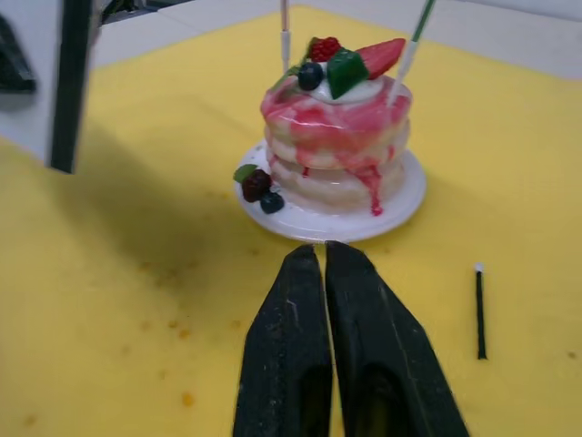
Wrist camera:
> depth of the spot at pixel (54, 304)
18.6 cm
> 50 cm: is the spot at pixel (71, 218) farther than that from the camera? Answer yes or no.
no
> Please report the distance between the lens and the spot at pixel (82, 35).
11.0 cm
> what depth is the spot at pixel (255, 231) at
21.9 cm
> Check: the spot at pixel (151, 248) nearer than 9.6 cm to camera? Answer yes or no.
no
